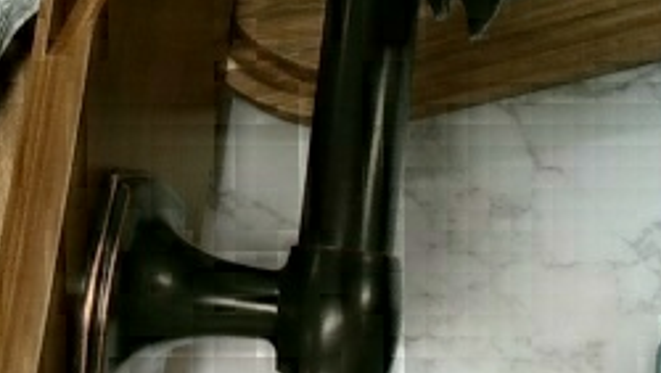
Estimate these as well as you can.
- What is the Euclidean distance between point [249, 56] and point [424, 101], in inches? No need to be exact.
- 2 inches.
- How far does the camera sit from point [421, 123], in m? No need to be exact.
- 0.26 meters.
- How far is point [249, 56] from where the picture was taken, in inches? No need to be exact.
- 10 inches.
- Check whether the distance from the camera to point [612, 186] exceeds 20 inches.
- No.
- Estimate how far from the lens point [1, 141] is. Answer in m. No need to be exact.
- 0.26 meters.
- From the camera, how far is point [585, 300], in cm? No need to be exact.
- 25 centimeters.
